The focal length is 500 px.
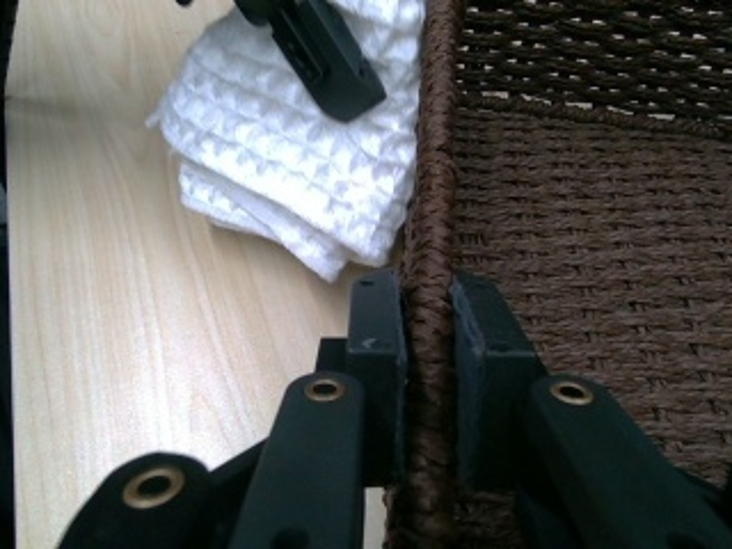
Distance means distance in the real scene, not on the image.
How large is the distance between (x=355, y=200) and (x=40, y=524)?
0.528ft

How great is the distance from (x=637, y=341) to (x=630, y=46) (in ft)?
0.51

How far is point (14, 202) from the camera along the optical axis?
25.4 cm

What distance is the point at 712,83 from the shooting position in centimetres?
26.5

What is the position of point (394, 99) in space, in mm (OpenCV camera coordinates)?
(10, -61, 172)

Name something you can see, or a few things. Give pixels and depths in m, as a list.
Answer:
- cloth [284,149]: 0.184 m

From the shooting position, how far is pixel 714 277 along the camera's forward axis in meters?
0.23

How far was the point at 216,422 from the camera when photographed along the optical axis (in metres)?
0.20

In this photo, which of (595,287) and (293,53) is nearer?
(293,53)

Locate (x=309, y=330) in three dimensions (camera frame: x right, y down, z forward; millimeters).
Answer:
(-25, 25, 220)

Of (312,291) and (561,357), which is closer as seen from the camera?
(561,357)

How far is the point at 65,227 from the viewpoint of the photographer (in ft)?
0.81

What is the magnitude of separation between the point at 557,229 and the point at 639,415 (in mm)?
90

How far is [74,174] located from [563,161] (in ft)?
0.85

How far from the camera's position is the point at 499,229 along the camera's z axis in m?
0.23

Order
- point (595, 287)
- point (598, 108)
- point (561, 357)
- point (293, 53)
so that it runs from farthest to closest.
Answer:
1. point (598, 108)
2. point (595, 287)
3. point (561, 357)
4. point (293, 53)

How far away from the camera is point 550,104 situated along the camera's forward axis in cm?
27.7

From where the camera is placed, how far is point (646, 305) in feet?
0.71
